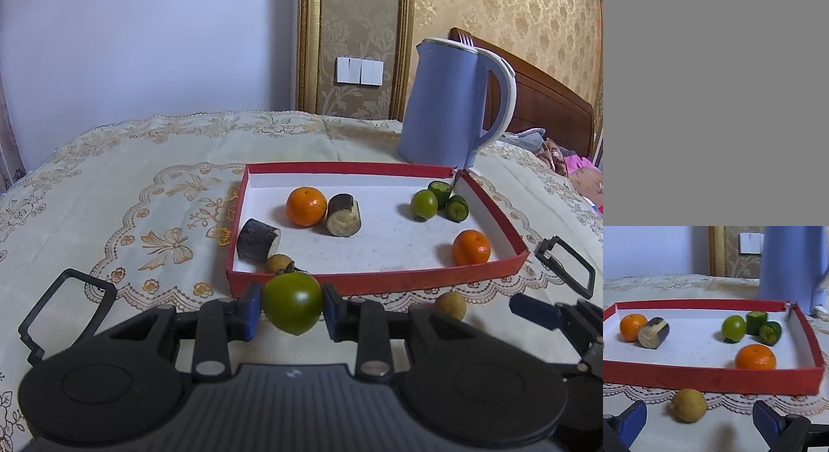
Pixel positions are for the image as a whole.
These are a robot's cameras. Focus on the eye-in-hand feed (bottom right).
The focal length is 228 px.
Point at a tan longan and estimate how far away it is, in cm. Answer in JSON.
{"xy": [689, 405], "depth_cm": 18.5}
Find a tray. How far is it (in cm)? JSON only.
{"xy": [690, 380], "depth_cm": 22.0}
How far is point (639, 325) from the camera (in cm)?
31.5
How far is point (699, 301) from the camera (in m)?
0.38
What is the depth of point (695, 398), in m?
0.19
